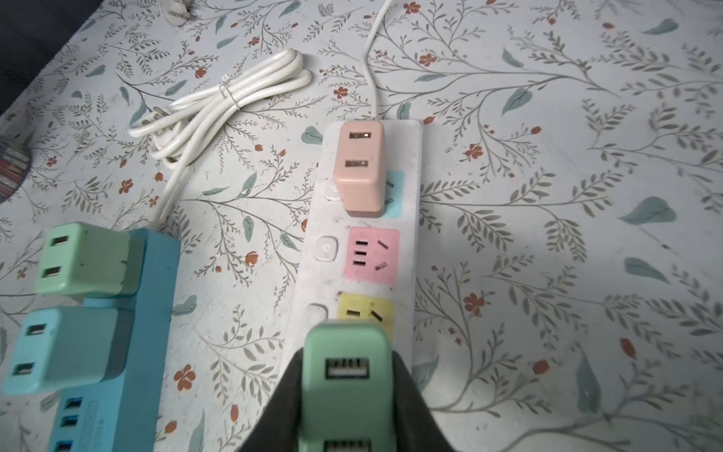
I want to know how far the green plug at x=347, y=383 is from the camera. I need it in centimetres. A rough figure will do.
7 centimetres
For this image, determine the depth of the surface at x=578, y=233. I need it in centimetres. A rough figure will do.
18 centimetres
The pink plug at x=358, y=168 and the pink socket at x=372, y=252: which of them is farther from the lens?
the pink socket
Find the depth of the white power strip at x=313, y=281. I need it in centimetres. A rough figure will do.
17 centimetres
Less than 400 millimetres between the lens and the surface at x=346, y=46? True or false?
true
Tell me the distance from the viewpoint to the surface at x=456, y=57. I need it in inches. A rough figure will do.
10 inches
